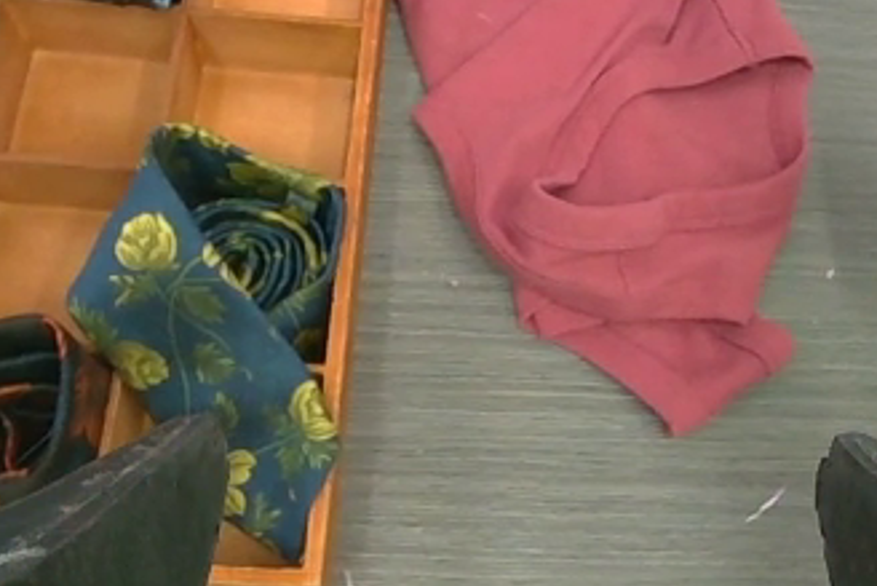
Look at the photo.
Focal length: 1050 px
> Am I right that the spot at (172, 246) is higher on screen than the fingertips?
Yes
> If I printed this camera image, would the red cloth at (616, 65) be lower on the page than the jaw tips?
No
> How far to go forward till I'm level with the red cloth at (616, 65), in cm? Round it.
34 centimetres
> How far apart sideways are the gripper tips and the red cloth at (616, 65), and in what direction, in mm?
Right 40 millimetres
